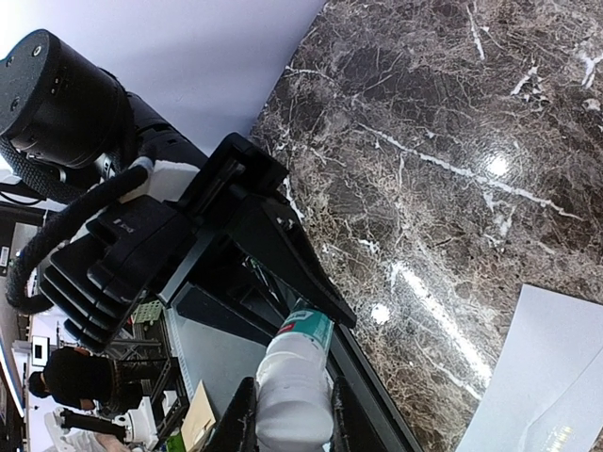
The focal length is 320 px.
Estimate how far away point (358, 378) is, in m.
0.323
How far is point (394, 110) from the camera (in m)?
0.346
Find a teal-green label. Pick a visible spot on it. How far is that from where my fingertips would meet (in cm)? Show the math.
Where the fingertips would meet: at (293, 390), depth ≈ 9.4 cm
Teal-green label: at (308, 322), depth ≈ 13.1 cm
Ahead = object depth − fingertip depth = 13.1 − 9.4 = 3.7 cm
Right of the fingertips ≈ 0.6 cm
Down from the fingertips ≈ -1.2 cm
Straight-line distance = √(ahead² + right² + down²) = √(3.7² + 0.6² + (-1.2)²) = 3.9 cm
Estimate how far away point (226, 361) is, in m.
0.542
